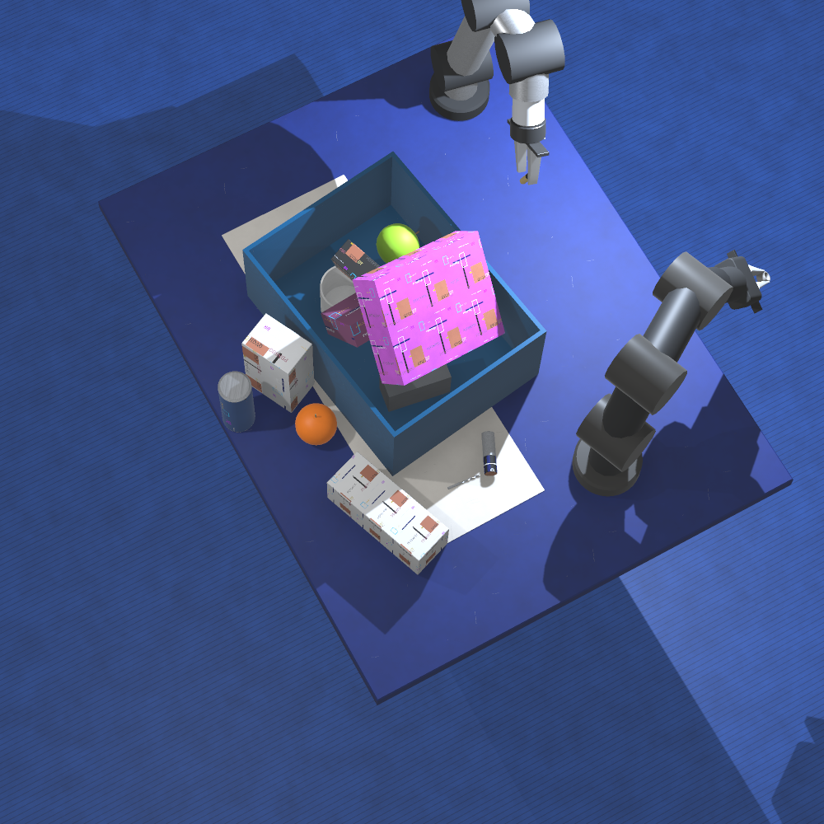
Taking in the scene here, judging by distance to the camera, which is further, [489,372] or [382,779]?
[382,779]

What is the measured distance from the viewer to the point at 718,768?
4217mm

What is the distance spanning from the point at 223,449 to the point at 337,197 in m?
1.106

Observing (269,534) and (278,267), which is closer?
(278,267)

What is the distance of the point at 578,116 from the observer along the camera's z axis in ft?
15.645

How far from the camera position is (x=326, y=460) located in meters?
3.457

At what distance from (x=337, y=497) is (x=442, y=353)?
0.929 feet

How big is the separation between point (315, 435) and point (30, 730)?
1156mm

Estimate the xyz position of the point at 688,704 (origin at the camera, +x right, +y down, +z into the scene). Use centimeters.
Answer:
(55.0, 58.1, 426.5)

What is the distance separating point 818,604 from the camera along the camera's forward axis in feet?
14.272

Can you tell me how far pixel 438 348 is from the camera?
3.338m

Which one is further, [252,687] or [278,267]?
[252,687]

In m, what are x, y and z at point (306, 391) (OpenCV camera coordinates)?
(-0.171, -0.033, 3.492)

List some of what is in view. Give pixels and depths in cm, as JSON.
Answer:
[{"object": "box", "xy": [387, 512], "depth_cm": 335.0}]

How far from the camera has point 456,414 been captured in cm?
340.5

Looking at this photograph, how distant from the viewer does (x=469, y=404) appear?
3.409 meters

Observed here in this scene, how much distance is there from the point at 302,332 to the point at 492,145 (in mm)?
541

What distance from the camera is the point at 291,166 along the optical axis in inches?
144.04
